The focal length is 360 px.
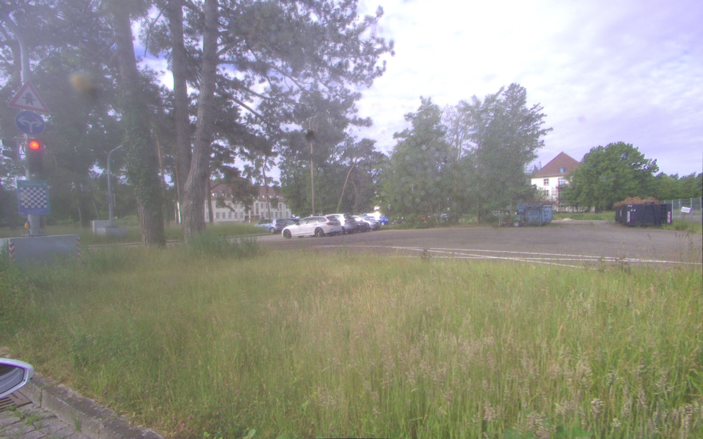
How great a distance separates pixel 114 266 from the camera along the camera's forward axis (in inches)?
330

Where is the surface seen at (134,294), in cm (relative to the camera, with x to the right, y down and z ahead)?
(-348, 105, 577)

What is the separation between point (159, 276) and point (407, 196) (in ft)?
79.7

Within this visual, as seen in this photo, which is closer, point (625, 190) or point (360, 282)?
point (360, 282)

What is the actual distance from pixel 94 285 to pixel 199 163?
22.0ft

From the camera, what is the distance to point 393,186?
1196 inches

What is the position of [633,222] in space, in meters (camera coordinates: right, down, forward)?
(19.47, -0.24, 24.86)

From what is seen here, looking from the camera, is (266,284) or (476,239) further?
(476,239)

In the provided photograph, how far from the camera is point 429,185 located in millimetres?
27858

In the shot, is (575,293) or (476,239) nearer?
(575,293)

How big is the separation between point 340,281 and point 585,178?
74437mm

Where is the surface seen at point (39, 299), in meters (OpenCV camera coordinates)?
(-4.75, 1.08, 5.47)

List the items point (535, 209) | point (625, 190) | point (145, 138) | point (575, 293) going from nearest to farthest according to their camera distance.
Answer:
point (575, 293)
point (145, 138)
point (535, 209)
point (625, 190)

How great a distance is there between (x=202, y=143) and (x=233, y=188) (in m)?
26.8

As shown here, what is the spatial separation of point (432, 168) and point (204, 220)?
21.7 metres

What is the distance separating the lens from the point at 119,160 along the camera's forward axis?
3653 centimetres

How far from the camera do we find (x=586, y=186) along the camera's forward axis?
6586 cm

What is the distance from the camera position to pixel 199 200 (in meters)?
12.3

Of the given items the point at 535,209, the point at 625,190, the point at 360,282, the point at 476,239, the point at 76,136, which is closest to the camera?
the point at 360,282

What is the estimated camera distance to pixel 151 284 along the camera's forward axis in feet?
21.5

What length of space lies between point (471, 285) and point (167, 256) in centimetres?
783

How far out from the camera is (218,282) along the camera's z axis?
643 centimetres

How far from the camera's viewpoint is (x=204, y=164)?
1248 centimetres
